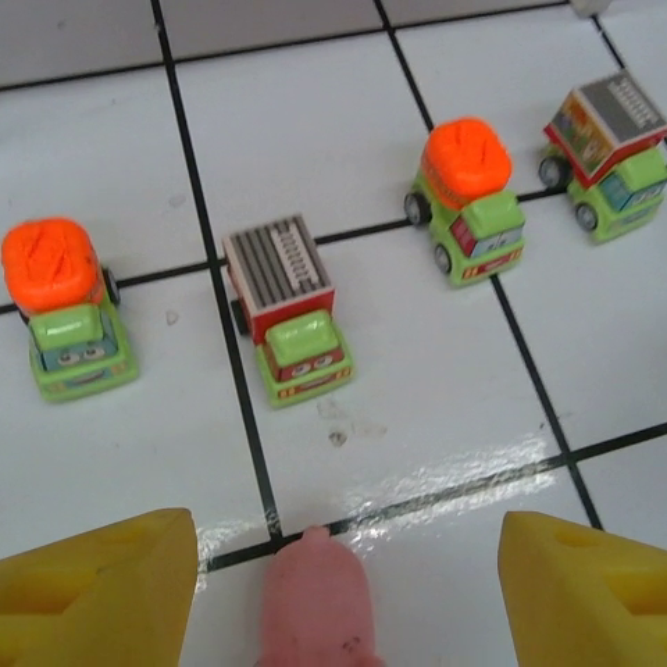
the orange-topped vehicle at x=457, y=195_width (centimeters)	3.8
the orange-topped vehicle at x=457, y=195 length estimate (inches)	2.1
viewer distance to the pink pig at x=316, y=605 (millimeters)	141
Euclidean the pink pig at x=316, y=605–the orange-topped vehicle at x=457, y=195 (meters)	0.132
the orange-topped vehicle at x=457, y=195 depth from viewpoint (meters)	0.184
